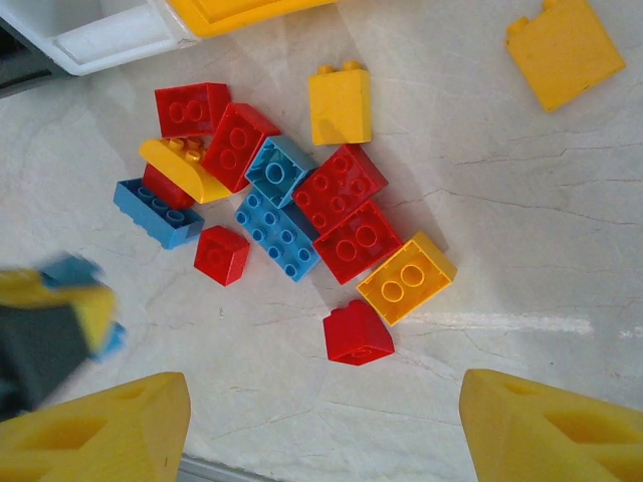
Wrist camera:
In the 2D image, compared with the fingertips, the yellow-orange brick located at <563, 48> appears higher.
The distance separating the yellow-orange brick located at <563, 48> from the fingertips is 173 mm.
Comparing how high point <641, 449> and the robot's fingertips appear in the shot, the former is lower.
